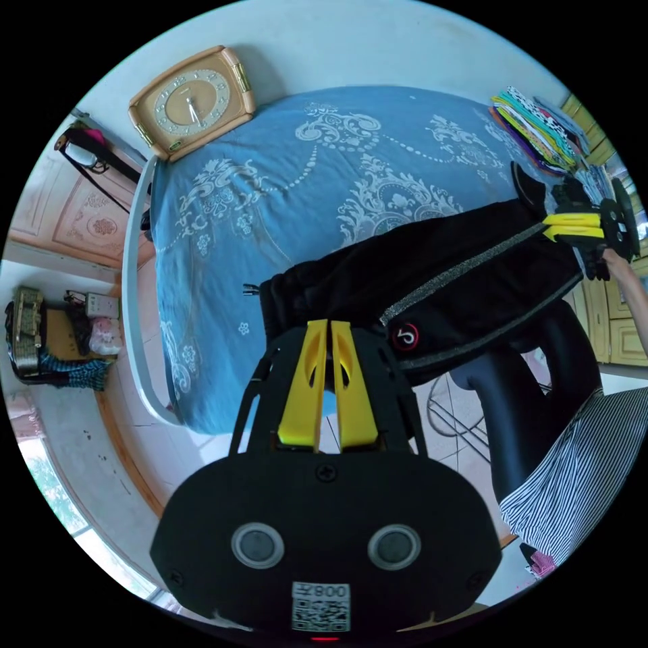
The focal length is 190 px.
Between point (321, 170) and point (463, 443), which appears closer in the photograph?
point (321, 170)

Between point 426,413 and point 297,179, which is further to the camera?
point 426,413

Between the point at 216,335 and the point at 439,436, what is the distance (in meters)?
1.596

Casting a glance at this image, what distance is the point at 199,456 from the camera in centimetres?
138.7

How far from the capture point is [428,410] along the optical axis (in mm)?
1176

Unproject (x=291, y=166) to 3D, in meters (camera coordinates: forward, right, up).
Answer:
(0.480, -0.116, 0.536)

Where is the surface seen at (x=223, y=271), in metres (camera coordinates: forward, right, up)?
(0.486, -0.298, 0.168)

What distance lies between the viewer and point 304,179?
476mm

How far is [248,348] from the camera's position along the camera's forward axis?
18.55 inches

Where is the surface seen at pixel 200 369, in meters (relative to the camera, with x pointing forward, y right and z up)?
(0.477, -0.370, -0.115)

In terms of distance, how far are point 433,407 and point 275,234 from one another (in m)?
1.405

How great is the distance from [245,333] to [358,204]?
0.471m

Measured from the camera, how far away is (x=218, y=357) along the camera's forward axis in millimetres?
475

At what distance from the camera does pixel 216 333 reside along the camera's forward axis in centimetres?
47.9

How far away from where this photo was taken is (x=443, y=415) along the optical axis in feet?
3.832

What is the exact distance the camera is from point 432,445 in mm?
1182

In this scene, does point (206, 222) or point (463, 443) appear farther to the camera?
point (463, 443)

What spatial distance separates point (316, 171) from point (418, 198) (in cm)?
32.6

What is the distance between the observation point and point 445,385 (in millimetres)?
1164

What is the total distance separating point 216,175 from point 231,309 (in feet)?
1.799

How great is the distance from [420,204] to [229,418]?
0.836 m
